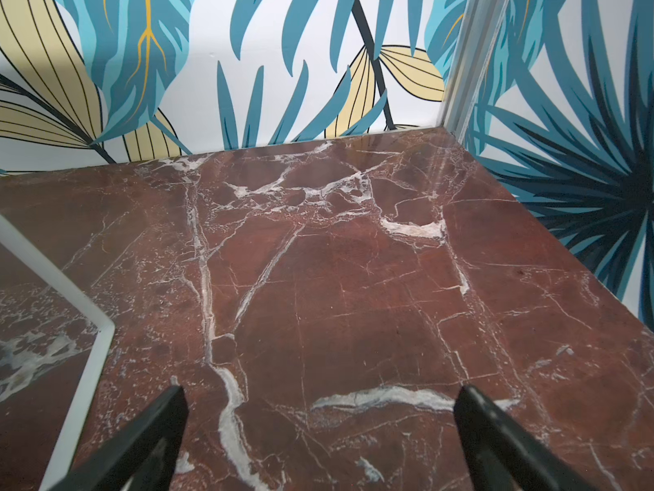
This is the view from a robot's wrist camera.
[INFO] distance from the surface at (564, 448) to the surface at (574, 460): 0.6 centimeters
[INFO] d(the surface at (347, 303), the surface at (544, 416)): 13.9 centimeters
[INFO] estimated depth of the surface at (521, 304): 22.6 centimeters
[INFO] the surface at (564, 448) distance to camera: 16.4 centimeters
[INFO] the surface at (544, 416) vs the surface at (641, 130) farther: The surface at (641, 130)
